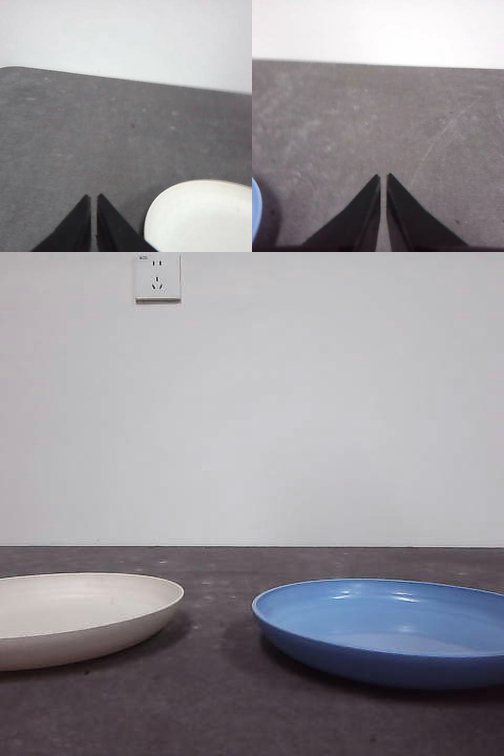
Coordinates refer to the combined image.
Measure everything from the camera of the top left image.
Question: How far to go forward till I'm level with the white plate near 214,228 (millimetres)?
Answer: 134 millimetres

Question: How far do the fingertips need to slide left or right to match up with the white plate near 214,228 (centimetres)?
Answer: right: 13.2 centimetres

